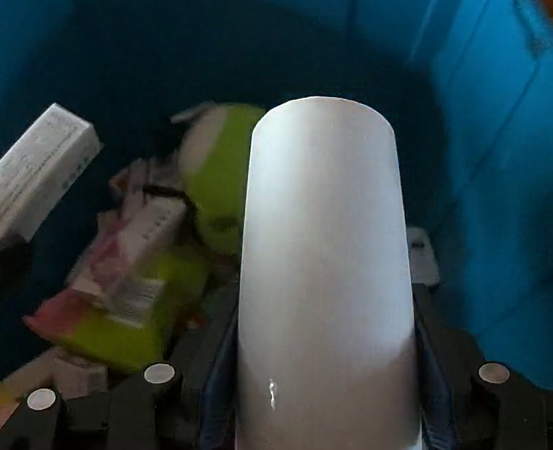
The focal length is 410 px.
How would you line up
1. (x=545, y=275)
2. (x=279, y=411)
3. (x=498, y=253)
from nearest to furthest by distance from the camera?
(x=279, y=411), (x=545, y=275), (x=498, y=253)

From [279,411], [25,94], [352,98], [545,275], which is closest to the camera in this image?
[279,411]

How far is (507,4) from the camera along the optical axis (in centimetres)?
20.3

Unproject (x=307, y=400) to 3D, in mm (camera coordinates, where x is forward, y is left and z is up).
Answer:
(81, -5, -37)

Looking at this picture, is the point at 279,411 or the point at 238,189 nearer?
the point at 279,411

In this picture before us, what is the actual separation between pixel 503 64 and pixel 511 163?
66 mm

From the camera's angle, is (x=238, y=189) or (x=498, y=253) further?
(x=238, y=189)

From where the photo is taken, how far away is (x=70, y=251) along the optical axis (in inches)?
14.76

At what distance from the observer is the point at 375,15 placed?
0.291m

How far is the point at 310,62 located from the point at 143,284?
227 millimetres

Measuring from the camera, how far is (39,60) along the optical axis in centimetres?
28.7

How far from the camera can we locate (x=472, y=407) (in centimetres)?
6.7

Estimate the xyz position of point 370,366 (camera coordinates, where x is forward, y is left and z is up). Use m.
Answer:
(0.084, -0.019, -0.031)

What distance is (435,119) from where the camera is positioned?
1.032ft

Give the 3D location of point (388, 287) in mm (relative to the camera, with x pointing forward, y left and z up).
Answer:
(92, -25, -15)

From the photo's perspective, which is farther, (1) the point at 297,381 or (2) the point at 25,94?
(2) the point at 25,94

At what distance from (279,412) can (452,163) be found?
0.803 ft

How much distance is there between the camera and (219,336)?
0.091m

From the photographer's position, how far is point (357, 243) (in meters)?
0.091

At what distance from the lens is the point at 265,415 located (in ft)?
0.273

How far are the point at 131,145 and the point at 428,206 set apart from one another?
323 mm

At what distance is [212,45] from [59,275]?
0.842 feet
